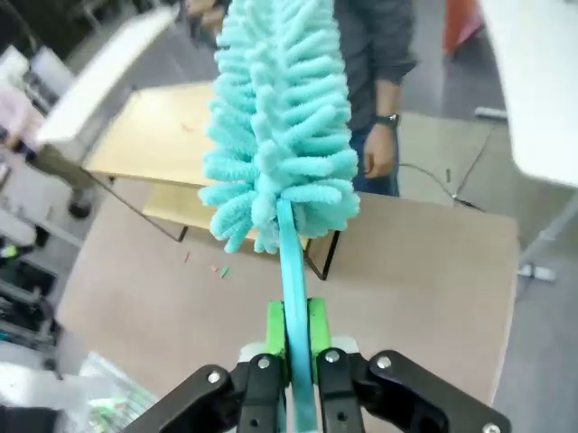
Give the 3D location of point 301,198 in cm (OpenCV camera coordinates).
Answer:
(0.8, -1.1, 13.5)

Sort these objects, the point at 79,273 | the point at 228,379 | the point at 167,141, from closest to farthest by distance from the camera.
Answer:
the point at 228,379 → the point at 167,141 → the point at 79,273

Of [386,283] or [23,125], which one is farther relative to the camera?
[23,125]

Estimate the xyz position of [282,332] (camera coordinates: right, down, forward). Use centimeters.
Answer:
(0.0, 3.9, 11.6)

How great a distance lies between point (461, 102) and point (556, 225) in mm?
1121

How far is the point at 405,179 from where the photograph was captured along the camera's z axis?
58.49 inches

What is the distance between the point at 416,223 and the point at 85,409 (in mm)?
949

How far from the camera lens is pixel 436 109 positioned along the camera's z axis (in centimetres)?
157.6

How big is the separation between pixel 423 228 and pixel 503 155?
1.14 metres

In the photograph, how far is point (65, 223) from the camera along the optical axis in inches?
91.11

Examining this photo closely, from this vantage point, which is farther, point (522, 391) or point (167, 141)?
point (522, 391)

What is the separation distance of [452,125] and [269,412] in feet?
5.79

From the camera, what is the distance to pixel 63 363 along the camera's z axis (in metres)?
1.57

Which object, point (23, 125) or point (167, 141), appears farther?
point (23, 125)

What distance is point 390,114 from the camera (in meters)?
0.61

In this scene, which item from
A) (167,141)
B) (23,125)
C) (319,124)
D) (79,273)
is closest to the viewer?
(319,124)

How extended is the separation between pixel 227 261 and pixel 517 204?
1.30 m

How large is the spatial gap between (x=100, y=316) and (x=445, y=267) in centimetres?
86.7

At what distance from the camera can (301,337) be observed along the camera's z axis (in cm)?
11.6

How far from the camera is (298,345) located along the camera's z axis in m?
0.12

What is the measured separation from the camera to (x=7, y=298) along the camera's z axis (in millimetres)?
1444

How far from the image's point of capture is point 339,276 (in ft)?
2.15

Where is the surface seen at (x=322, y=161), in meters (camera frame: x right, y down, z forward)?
(0.016, -0.026, 0.132)
